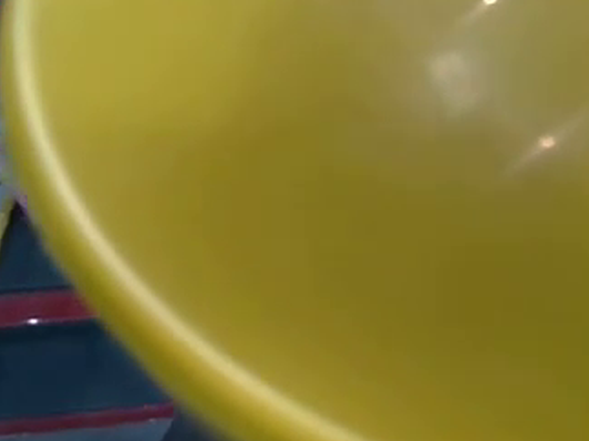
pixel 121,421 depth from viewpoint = 108.0 cm
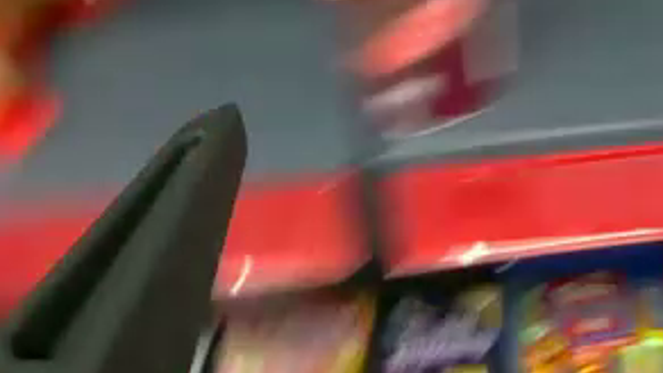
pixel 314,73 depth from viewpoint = 36.7 cm
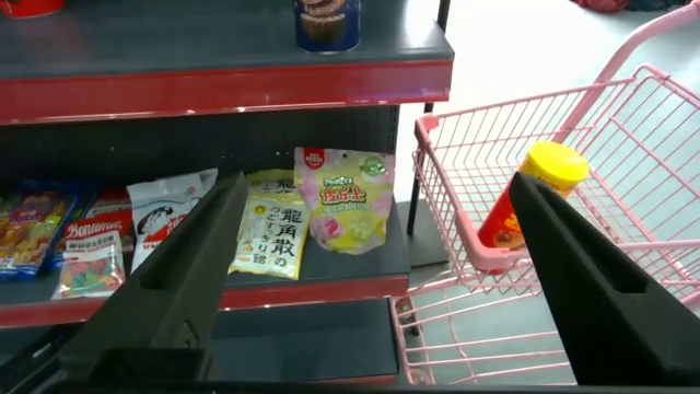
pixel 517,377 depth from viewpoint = 103.1 cm
